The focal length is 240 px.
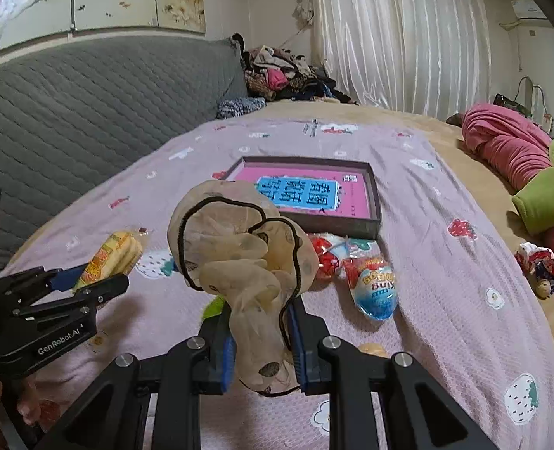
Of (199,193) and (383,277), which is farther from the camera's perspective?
(383,277)

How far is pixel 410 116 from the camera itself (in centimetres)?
122.3

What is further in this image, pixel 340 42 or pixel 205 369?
pixel 340 42

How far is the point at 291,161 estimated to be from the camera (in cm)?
55.1

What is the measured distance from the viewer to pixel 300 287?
0.103 metres

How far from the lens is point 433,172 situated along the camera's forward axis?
1.706 feet

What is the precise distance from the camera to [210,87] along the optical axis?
121.6 cm

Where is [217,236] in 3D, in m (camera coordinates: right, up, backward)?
(-0.024, -0.004, -0.096)

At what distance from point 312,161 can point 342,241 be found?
32.0 centimetres

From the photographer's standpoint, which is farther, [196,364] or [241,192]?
[241,192]

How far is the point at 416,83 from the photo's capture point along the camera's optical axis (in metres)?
1.945

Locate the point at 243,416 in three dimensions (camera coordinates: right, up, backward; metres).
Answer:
(-0.026, -0.158, -0.149)

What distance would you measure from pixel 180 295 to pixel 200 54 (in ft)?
4.743

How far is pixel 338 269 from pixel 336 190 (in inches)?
9.64

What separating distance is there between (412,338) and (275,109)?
4.592ft

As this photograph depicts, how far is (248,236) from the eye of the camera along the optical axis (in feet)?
0.332

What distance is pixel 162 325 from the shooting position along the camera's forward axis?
22.7 centimetres
